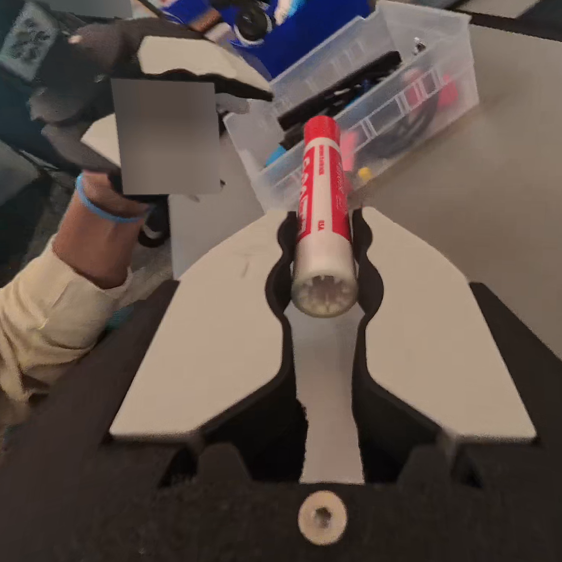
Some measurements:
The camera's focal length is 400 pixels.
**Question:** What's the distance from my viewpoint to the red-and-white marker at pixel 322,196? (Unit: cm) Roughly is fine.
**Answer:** 13cm, roughly.

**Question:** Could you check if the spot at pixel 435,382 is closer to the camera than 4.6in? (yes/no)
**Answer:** Yes.

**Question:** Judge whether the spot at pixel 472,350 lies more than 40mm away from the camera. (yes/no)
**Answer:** Yes.

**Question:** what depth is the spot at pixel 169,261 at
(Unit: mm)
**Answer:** About 2116mm.

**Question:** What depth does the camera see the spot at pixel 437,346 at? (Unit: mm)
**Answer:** 76mm from the camera.

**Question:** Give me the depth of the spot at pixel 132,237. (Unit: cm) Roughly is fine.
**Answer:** Maybe 42cm.

